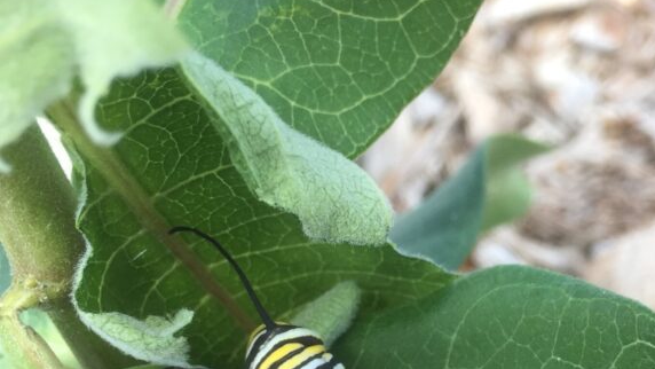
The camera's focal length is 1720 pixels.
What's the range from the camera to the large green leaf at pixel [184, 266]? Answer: 16 cm
